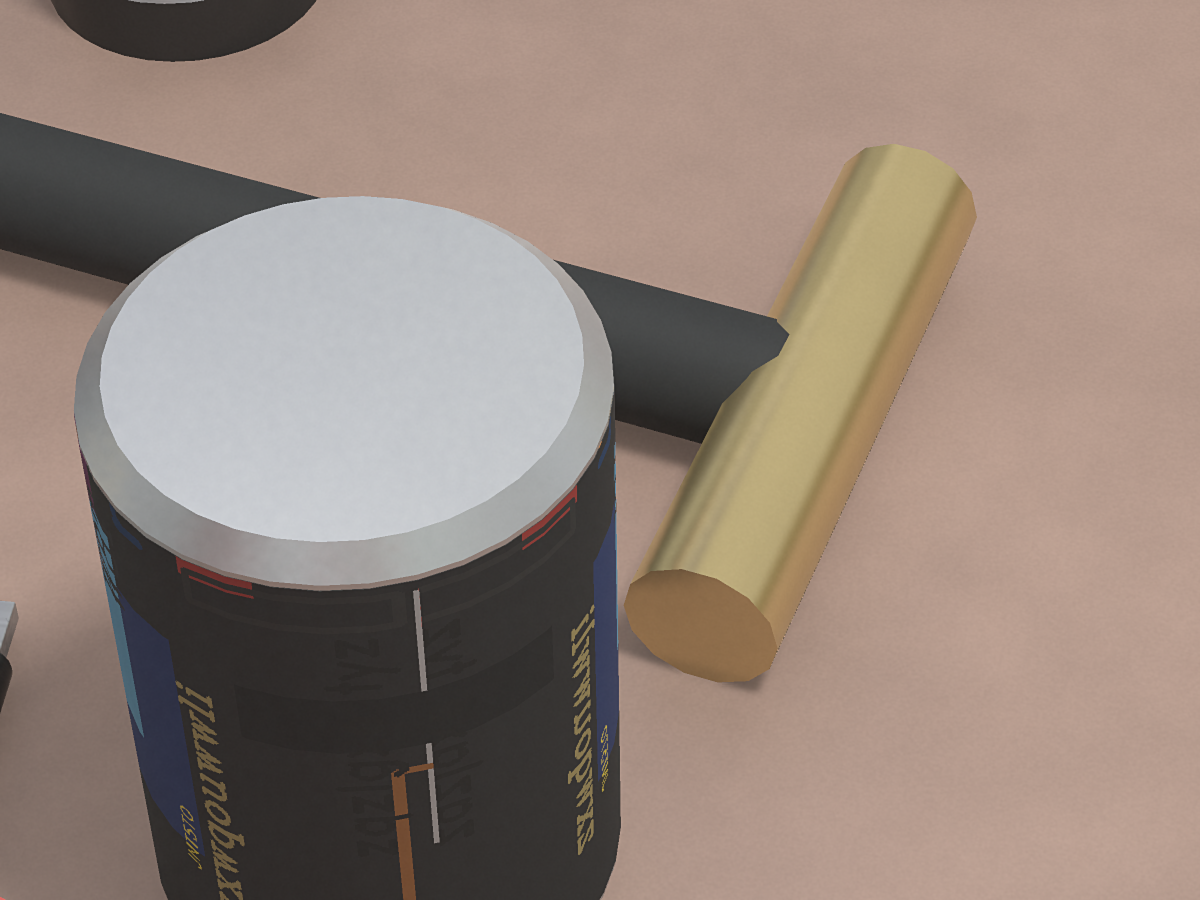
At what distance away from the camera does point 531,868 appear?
0.490 metres

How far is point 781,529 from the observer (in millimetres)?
545

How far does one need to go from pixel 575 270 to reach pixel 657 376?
2.7 cm

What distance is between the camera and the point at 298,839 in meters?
0.472

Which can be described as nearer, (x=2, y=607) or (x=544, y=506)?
(x=544, y=506)

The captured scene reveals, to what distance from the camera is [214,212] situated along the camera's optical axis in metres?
0.598

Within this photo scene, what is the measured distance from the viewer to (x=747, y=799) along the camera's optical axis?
53.7 centimetres

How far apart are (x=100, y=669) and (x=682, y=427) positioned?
0.109 m

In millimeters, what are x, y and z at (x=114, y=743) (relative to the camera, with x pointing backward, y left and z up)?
(-547, 80, -48)

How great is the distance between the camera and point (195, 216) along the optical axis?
0.598 meters

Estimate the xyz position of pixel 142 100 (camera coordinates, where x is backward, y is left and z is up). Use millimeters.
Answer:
(-656, 91, 69)

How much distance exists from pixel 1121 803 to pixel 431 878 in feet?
0.402

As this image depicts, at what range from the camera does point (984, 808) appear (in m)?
0.535

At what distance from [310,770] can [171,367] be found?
2.32 inches

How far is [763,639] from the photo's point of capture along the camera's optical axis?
21.29 inches

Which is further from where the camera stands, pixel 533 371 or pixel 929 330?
pixel 929 330

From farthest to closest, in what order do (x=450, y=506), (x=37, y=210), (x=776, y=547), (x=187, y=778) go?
(x=37, y=210) > (x=776, y=547) > (x=187, y=778) > (x=450, y=506)

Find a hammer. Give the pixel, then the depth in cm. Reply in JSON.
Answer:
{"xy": [673, 358], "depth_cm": 57.3}
